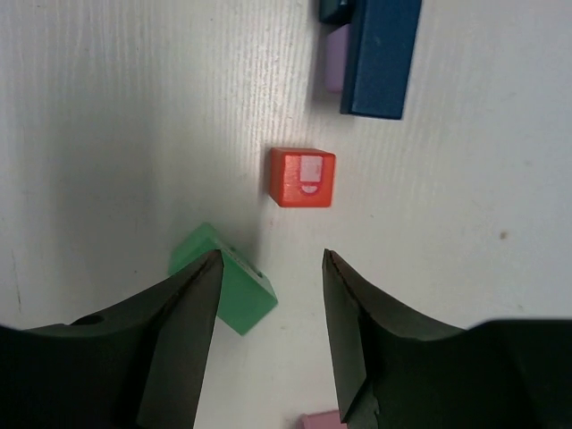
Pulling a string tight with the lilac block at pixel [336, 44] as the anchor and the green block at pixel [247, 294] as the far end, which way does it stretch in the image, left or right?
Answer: left
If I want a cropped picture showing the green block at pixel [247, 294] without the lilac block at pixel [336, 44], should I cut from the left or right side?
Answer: right
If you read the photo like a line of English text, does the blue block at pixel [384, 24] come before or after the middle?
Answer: after
